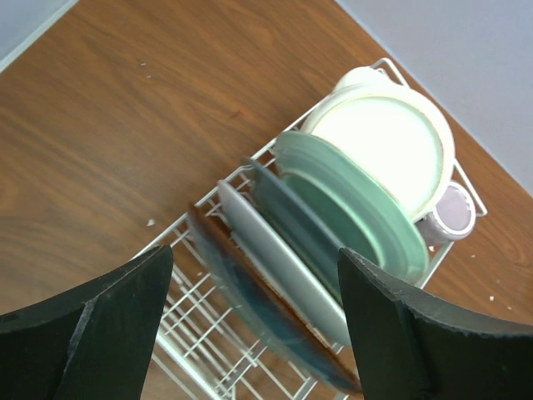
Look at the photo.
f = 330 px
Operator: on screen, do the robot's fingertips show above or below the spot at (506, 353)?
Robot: The robot's fingertips appear above the spot at (506, 353) in the shot.
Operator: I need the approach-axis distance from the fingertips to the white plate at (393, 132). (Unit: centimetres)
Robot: Estimated 21.7 centimetres.
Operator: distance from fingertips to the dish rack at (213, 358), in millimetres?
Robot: Looks like 312 millimetres.
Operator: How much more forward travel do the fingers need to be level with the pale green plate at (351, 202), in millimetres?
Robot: Roughly 92 millimetres.
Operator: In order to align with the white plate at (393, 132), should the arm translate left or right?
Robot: It's right for the white plate at (393, 132).
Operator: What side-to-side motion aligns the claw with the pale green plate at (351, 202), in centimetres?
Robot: Estimate: 7.2 centimetres to the right.
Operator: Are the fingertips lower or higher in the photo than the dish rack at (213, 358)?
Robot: In the photo, the fingertips appear higher than the dish rack at (213, 358).
